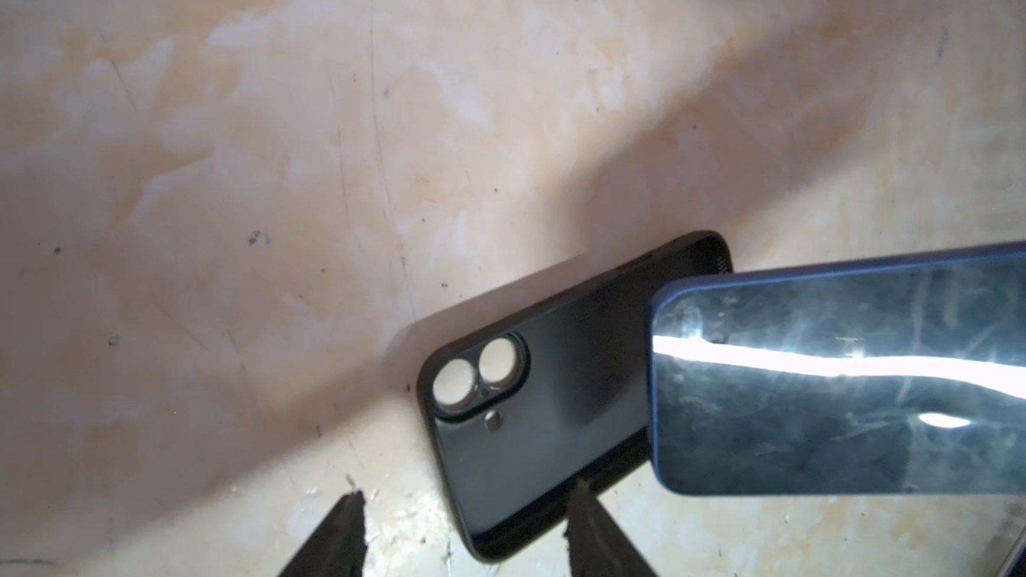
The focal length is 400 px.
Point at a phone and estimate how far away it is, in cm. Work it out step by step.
Location: (838, 379)
Edges: (836, 263), (837, 493)
Size in pixels = sqrt((837 - 836)^2 + (493 - 263)^2) = 230 px
True size ≈ 6.8 cm
Depth = focal length * true size / size in pixels = 400 * 6.8 / 230 = 11.8 cm
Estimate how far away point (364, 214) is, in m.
0.12
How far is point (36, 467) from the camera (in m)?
0.10
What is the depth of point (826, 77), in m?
0.22
